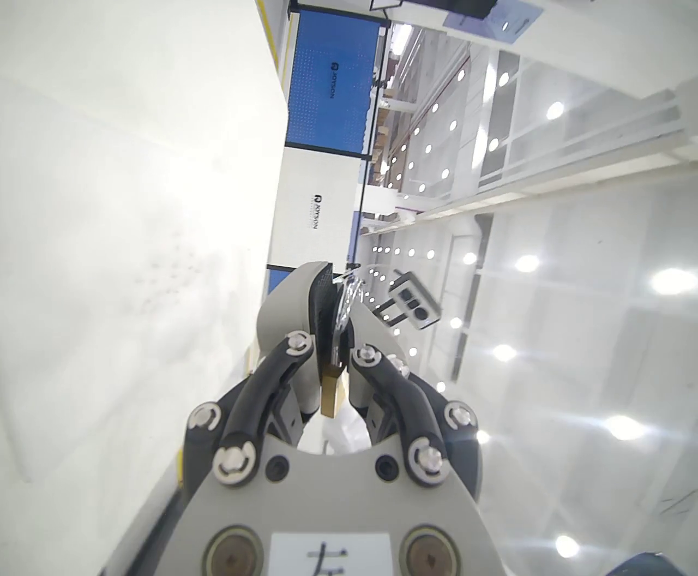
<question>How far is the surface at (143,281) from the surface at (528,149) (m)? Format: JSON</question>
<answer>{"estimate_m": 4.91}</answer>
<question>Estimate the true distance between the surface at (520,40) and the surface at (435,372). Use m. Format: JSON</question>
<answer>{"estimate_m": 5.20}</answer>
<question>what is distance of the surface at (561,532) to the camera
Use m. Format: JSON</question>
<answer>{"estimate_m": 3.01}</answer>
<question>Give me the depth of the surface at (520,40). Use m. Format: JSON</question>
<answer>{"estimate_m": 2.33}</answer>
